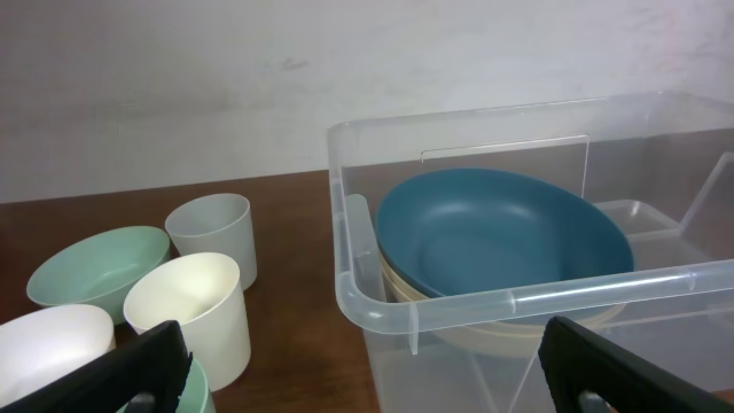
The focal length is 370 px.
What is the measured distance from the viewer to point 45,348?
297 mm

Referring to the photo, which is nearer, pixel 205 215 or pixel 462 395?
pixel 462 395

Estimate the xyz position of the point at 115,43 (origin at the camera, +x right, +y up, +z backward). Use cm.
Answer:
(-34.5, 22.4, -50.1)

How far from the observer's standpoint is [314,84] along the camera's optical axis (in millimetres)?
553

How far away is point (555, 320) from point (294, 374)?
0.798 feet

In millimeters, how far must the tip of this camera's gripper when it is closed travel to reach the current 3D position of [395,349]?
88

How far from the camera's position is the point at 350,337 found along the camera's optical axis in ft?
1.03

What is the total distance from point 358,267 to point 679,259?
14.34 inches

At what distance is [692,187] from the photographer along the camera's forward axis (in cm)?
38.6

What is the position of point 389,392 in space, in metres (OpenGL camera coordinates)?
(0.011, -0.103, -0.206)

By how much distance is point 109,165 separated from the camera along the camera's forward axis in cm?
58.1

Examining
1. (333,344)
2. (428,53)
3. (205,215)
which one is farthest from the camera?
(428,53)

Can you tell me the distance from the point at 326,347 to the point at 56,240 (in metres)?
0.42

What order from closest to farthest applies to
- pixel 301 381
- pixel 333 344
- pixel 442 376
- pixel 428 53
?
pixel 442 376 < pixel 301 381 < pixel 333 344 < pixel 428 53

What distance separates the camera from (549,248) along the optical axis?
34.6 cm

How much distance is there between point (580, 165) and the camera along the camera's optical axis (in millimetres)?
428

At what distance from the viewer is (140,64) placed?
0.52m

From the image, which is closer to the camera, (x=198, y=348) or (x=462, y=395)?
(x=462, y=395)

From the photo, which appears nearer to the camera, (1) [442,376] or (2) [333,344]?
(1) [442,376]

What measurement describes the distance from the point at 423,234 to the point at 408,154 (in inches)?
3.47

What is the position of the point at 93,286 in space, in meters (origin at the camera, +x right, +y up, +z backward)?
(-0.297, -0.085, -0.398)

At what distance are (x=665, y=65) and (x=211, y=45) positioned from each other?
0.71 m

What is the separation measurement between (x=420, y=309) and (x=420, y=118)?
26.3cm

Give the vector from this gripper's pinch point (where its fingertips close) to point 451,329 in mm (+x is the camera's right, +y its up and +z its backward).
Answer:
(38, -22, -73)

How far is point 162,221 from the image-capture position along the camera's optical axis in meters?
0.51

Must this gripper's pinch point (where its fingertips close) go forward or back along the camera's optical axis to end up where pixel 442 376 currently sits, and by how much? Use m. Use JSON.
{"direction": "forward", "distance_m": 0.101}

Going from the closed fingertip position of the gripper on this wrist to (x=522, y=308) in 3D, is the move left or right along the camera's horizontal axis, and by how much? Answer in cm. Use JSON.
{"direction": "right", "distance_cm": 6.4}
